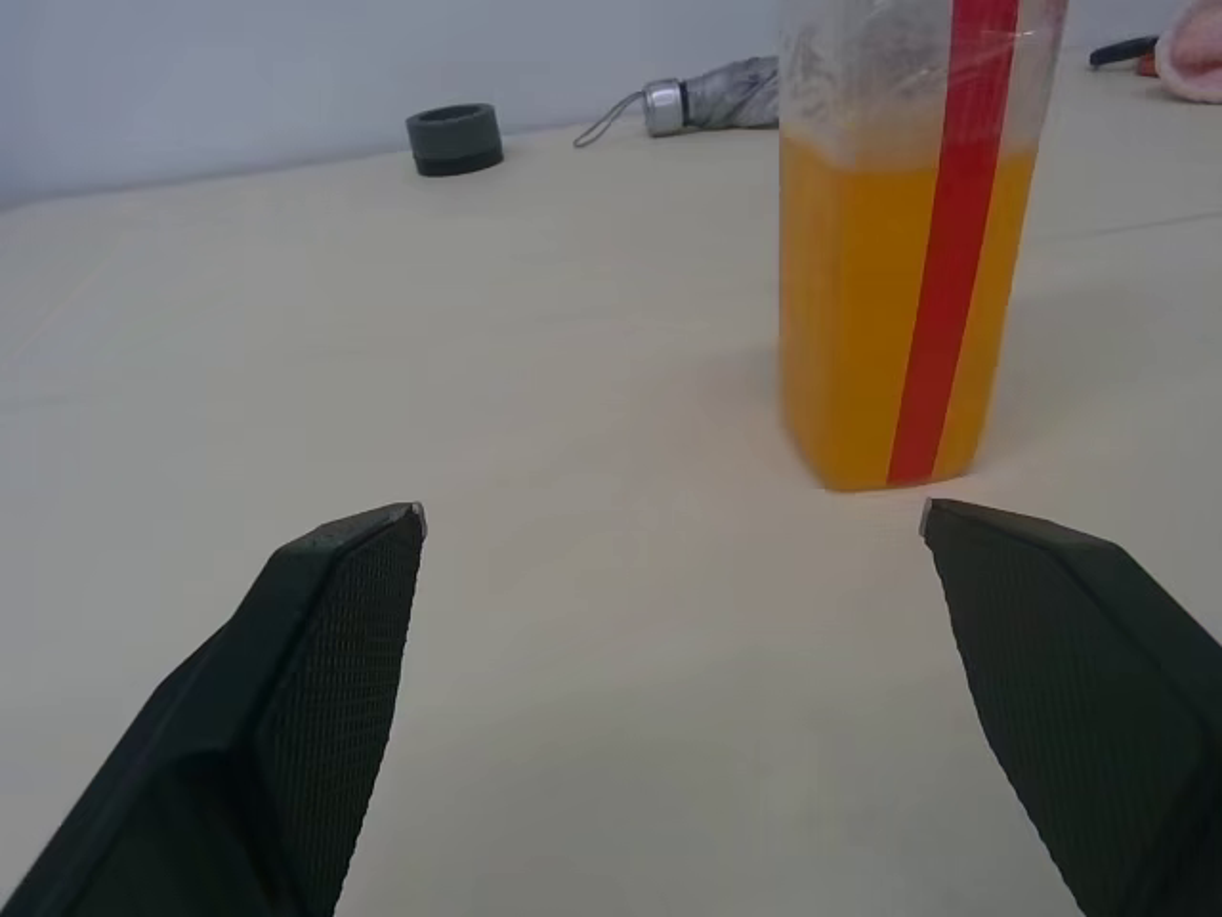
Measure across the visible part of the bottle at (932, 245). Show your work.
Real size: about 5.6 cm
Edge pixels: (779, 245), (1020, 245)
Size in the image = 1020 - 779 = 241 px
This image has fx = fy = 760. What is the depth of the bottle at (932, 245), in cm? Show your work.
Distance from the camera = focal length * real size / size in the image = 760 * 5.6 / 241 = 17.7 cm
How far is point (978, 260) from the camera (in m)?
0.16
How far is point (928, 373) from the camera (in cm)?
17.8
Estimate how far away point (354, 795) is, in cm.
7.6
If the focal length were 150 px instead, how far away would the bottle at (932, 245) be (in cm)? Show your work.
Distance from the camera = focal length * real size / size in the image = 150 * 5.6 / 241 = 3.5 cm
